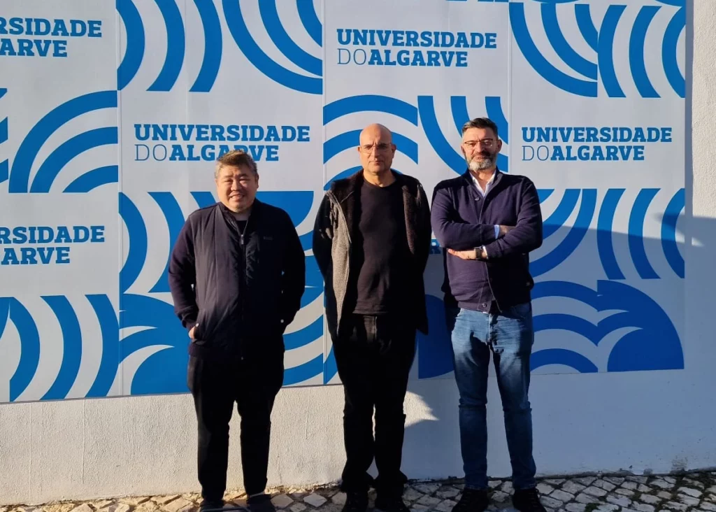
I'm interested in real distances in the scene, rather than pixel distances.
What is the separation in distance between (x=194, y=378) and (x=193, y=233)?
2.46 feet

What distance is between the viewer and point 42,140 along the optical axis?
3.47 m

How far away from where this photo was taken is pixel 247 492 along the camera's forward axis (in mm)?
3178

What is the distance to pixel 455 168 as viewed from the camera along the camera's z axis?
3777mm

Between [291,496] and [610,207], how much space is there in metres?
2.80

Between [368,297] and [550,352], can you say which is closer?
[368,297]

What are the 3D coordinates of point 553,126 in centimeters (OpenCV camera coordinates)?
(129, -86, 385)

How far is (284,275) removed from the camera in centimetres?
314

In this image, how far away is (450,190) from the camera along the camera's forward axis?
325cm

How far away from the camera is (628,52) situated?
389 cm

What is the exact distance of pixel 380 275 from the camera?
10.2 feet

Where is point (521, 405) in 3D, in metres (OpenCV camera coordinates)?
(0.90, 0.82, 3.19)

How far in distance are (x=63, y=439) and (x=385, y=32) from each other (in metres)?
3.22

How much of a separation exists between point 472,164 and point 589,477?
7.53ft

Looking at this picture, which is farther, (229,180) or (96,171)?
(96,171)

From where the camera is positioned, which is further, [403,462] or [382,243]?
[403,462]

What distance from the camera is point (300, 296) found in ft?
10.5

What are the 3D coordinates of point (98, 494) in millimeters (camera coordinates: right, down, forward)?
(-1599, 1465, 3578)

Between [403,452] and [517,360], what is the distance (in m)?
1.12

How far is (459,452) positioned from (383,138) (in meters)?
2.12

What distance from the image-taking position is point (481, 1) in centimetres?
377
